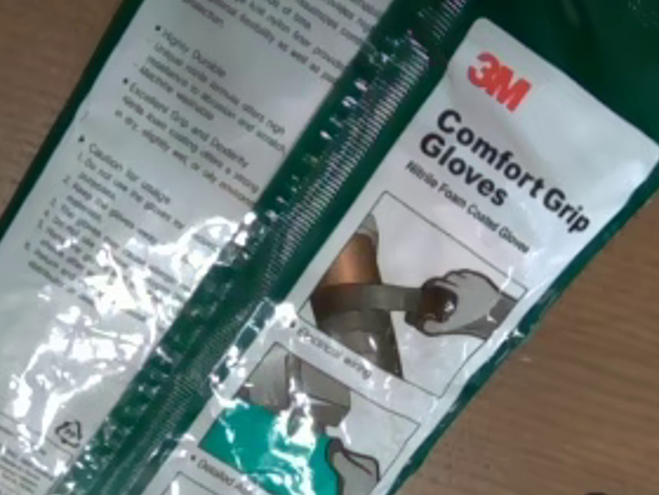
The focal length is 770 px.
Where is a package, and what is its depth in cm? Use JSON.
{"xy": [443, 31], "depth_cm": 17.9}
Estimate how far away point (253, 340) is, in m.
0.20
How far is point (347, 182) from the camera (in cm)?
18.7
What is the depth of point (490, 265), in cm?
19.4
